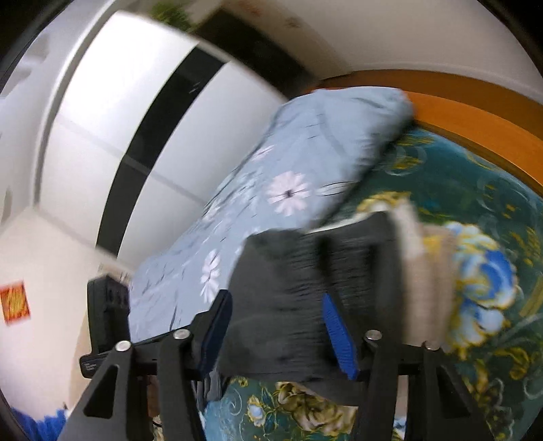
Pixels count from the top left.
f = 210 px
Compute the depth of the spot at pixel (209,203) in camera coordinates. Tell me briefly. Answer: 4.6 ft from the camera.
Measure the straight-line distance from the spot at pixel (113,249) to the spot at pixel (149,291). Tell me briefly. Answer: 3.7 ft or so.
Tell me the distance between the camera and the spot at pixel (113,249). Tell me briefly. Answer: It's about 5.8 ft away.
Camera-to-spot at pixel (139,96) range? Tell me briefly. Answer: 3.5 ft from the camera.
